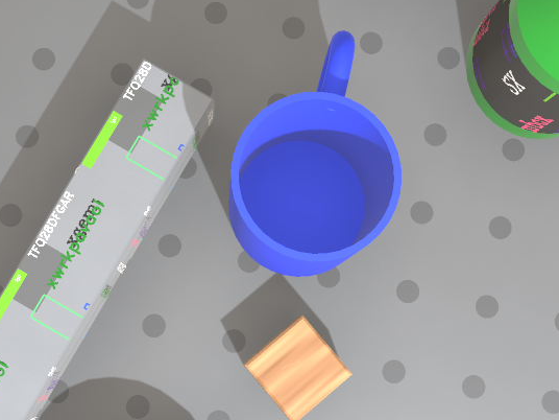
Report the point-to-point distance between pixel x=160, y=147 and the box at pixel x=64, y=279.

It comes to 7.0 centimetres.

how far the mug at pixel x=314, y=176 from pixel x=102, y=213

approx 10.5 centimetres

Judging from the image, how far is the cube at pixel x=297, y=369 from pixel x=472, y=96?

I get 15.8 centimetres.

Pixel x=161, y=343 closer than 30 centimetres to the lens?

no

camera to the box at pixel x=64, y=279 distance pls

Somewhere near 50.7 centimetres.

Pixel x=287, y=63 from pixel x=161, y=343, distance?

Roughly 14.5 centimetres in a straight line.

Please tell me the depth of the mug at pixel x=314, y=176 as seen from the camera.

About 55.8 centimetres.

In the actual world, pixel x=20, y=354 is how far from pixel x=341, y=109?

About 17.1 centimetres, straight-line.

